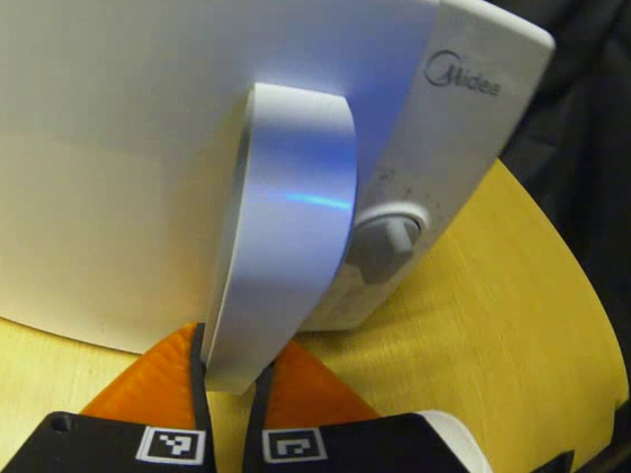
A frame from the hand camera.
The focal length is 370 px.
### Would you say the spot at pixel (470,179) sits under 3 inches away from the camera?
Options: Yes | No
No

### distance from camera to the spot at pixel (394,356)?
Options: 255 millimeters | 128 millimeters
255 millimeters

